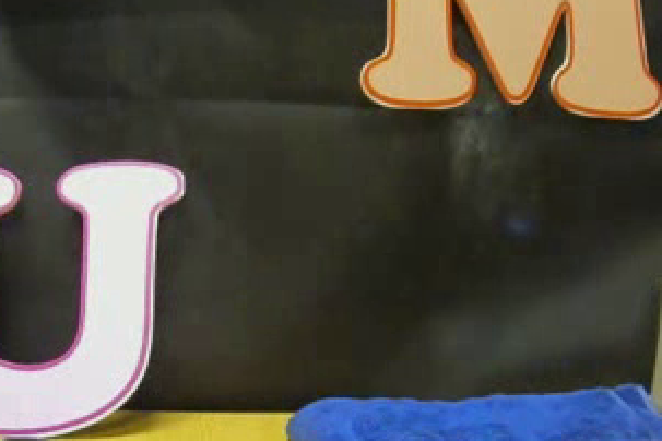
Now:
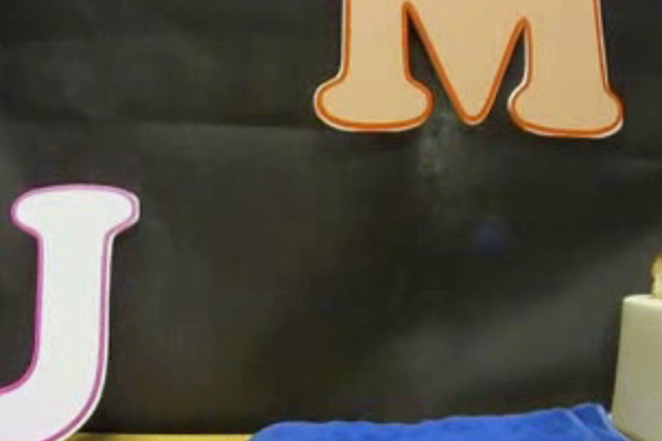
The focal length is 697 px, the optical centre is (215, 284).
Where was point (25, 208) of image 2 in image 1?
[70, 184]
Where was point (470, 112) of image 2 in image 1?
[514, 92]
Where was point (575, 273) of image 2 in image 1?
[616, 254]
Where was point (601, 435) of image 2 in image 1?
[643, 414]
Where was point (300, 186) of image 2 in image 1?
[345, 164]
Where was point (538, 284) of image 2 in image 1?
[579, 264]
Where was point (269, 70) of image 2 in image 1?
[315, 49]
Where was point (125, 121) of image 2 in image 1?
[171, 98]
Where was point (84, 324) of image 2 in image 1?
[129, 299]
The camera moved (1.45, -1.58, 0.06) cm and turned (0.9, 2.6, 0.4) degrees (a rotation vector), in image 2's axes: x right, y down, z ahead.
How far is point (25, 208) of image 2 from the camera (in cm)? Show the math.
Same point in image 1: (70, 184)
Lens distortion: too large to triangulate
Estimated depth: about 71.1 cm
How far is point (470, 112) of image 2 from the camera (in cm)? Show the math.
Same point in image 1: (514, 92)
Lens distortion: too large to triangulate
Estimated depth: about 69.9 cm
